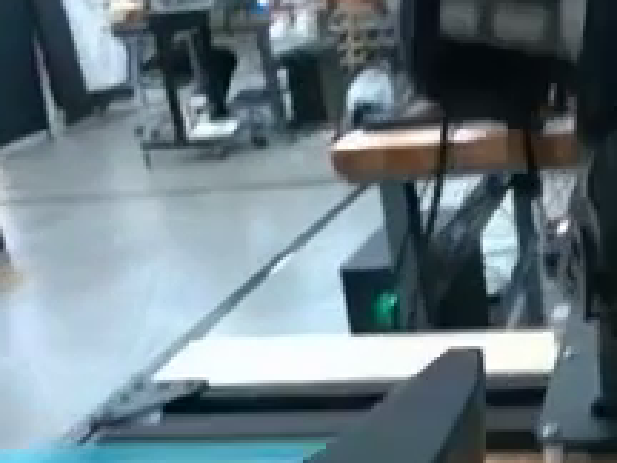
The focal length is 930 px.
the spot at pixel (252, 167) → the spot at pixel (98, 107) length (metres) = 1.0
the spot at pixel (472, 35) → the spot at pixel (27, 335) length (metres) = 3.5
the spot at pixel (181, 61) → the spot at pixel (335, 324) length (metres) = 3.1
camera depth of the spot at pixel (472, 35) (metres) = 0.3
deeper object, the spot at pixel (335, 324) vs the spot at pixel (98, 107) = spot at pixel (98, 107)
the spot at pixel (181, 61) depth value (metres) = 5.8
the spot at pixel (581, 350)/the spot at pixel (27, 335) farther from lens = spot at pixel (27, 335)
